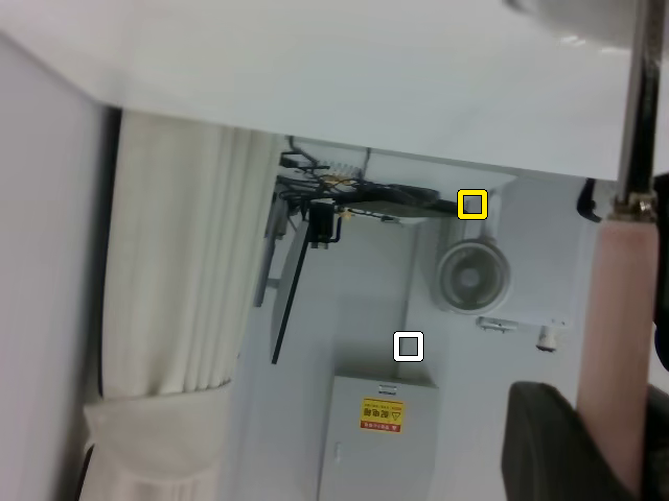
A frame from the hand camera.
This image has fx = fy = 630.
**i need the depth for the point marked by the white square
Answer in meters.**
About 2.91 metres.

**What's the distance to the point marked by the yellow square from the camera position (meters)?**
2.59 metres from the camera.

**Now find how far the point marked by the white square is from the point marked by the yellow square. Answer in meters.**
Just about 0.74 metres.

